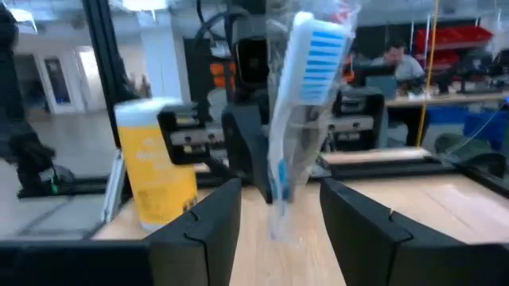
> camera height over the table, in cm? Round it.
Approximately 26 cm.
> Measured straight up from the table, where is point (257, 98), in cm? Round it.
Approximately 23 cm.
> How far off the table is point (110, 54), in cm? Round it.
Approximately 30 cm.
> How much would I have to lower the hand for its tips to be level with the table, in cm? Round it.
Approximately 21 cm.
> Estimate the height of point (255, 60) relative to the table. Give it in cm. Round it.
Approximately 26 cm.
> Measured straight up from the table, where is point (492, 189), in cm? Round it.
Approximately 0 cm.
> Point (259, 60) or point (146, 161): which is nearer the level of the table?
Point (146, 161).
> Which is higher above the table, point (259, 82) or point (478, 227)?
Point (259, 82).
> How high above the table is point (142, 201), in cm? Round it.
Approximately 6 cm.
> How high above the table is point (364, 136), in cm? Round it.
Approximately 19 cm.
